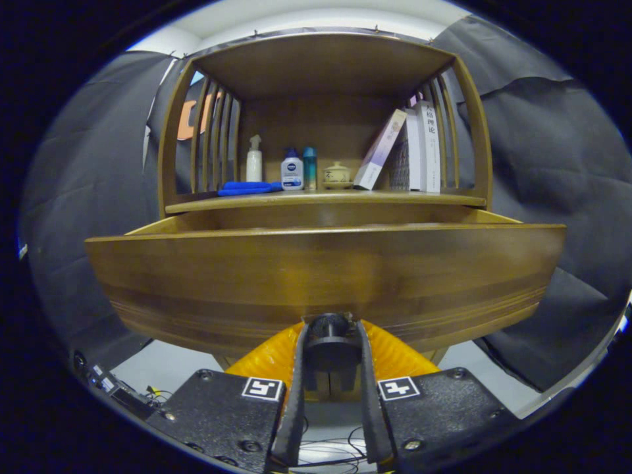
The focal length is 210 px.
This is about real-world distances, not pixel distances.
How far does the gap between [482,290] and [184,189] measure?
117.6 centimetres

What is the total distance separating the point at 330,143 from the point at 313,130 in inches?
2.79

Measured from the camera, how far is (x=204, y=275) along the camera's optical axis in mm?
136

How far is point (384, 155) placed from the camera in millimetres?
409

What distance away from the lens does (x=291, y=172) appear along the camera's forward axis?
554mm

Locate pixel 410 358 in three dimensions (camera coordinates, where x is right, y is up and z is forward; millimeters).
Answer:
(45, -69, 80)

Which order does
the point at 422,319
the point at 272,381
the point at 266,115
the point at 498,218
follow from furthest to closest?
the point at 266,115, the point at 498,218, the point at 422,319, the point at 272,381

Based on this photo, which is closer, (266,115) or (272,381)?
(272,381)

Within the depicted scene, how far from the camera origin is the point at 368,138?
1.836ft

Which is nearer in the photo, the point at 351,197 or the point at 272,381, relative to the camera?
the point at 272,381

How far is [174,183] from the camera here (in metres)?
0.300

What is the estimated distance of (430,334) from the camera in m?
0.143

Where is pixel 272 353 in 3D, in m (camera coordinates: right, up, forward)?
(-0.025, -0.071, 0.096)

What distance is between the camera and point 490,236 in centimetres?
11.7

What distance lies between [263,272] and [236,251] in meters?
0.023

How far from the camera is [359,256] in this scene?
0.127 meters

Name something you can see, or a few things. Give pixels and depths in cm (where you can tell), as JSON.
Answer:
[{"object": "white spray bottle", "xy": [255, 159], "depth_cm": 54.5}, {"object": "small pale pot", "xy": [336, 174], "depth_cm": 51.6}, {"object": "blue cloth", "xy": [247, 187], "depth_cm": 47.0}, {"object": "white-and-blue bottle", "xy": [293, 170], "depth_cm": 55.2}, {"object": "dark round knob", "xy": [330, 329]}]

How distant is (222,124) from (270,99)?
198 mm
